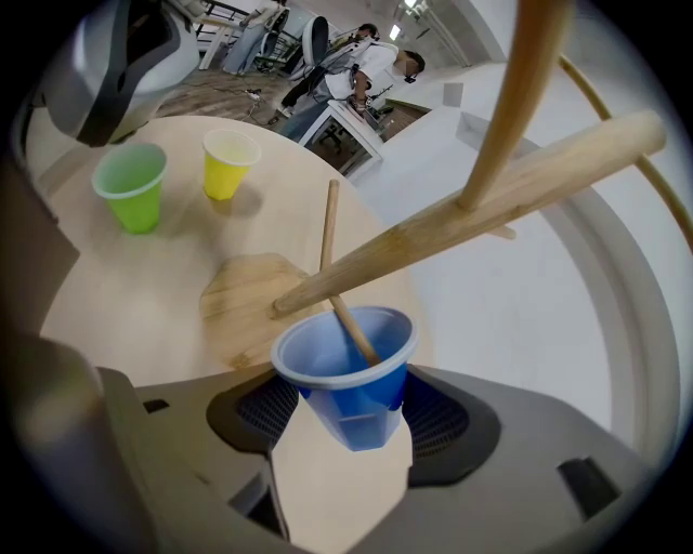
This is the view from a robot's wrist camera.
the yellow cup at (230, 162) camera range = 0.131 m.
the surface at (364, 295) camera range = 0.344 m.
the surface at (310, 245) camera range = 0.282 m.
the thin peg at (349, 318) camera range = 0.113 m.
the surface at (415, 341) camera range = 0.077 m.
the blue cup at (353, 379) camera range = 0.056 m.
